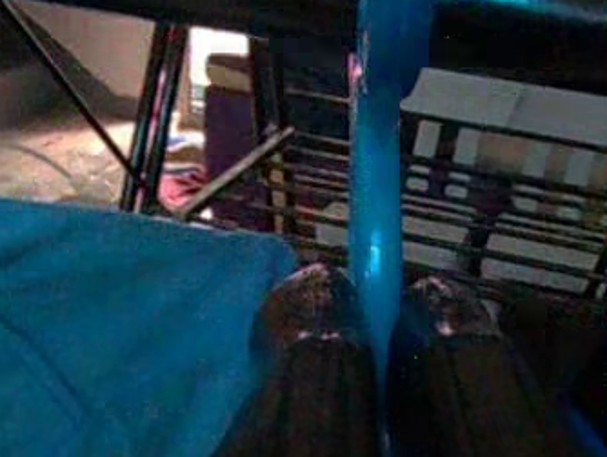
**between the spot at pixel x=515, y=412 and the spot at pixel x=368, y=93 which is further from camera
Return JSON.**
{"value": "spot at pixel x=368, y=93"}

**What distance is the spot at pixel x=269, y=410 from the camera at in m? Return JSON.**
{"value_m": 0.067}

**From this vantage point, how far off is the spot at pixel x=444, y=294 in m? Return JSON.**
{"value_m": 0.088}

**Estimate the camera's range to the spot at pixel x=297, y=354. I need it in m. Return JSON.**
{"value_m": 0.074}

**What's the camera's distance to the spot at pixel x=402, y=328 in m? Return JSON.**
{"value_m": 0.086}

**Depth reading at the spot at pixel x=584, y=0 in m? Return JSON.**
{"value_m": 0.131}

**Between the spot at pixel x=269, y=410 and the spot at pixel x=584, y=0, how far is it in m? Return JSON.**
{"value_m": 0.100}

